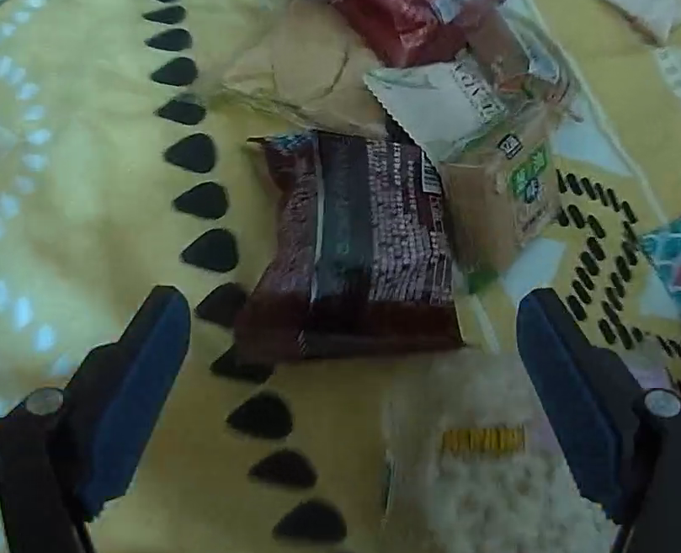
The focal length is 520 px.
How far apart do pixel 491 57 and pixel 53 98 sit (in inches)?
6.61

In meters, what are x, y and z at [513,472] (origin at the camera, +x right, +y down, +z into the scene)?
(0.045, 0.054, 0.125)

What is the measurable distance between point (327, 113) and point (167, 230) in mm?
70

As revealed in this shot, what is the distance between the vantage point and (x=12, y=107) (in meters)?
0.158

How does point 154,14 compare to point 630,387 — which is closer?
point 630,387

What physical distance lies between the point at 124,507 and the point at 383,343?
0.088 m

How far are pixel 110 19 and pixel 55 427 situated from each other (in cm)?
17.5

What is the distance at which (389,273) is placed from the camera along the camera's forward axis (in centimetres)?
14.2

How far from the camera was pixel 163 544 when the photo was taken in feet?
0.407

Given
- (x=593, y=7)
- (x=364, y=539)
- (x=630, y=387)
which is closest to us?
(x=630, y=387)

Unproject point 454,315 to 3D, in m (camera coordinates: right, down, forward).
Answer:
(0.033, 0.012, 0.148)

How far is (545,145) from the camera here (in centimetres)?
16.4

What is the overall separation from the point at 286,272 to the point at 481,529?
0.293 ft

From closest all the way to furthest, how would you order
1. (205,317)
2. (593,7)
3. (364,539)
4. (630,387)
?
(630,387), (364,539), (205,317), (593,7)

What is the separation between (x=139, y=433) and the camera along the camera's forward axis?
85 mm

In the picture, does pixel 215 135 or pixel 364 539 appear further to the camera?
pixel 215 135

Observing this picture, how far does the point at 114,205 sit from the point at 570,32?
0.214 metres

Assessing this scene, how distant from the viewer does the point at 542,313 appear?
99 mm

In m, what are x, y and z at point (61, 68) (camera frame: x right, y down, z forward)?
(-0.109, -0.075, 0.167)

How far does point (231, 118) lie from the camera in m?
0.173

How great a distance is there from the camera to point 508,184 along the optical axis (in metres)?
0.151

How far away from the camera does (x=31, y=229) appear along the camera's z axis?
0.147m

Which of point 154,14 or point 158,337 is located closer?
point 158,337
